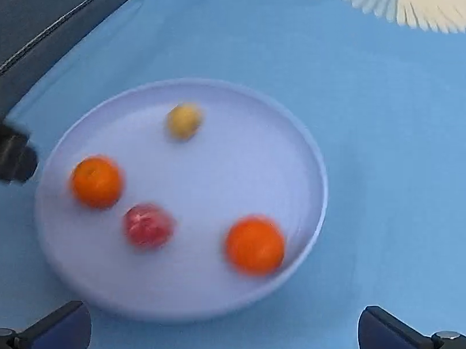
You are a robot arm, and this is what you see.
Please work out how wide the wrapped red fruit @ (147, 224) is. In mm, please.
32 mm

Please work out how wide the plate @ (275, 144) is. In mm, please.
199 mm

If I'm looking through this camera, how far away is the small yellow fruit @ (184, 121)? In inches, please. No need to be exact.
13 in

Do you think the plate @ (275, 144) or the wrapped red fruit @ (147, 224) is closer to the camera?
the wrapped red fruit

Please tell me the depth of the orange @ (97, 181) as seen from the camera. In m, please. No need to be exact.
0.28 m

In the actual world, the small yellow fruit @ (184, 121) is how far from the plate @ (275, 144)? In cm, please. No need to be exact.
7 cm

